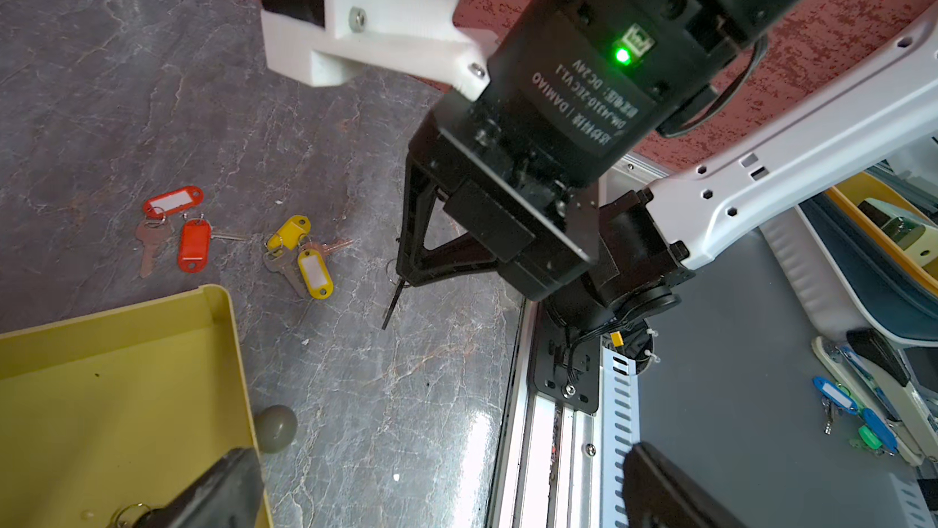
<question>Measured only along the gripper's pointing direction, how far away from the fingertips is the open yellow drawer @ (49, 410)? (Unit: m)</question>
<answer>0.116 metres</answer>
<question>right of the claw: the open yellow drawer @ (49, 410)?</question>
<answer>No</answer>
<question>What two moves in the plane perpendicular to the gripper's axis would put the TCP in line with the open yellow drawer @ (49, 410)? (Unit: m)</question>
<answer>Left 0.258 metres and down 0.114 metres</answer>
